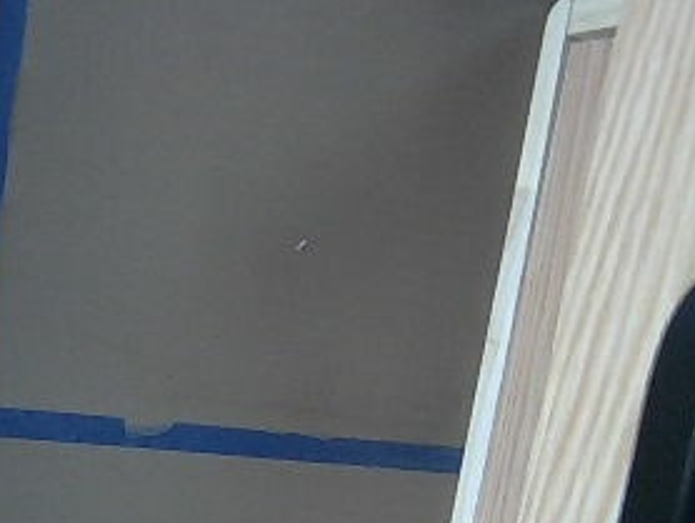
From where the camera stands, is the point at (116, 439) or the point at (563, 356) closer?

point at (563, 356)

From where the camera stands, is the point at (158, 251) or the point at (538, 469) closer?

point at (538, 469)

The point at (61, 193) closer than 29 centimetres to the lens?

nope

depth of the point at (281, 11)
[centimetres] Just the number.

38.4

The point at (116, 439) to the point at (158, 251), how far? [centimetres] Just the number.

6.4

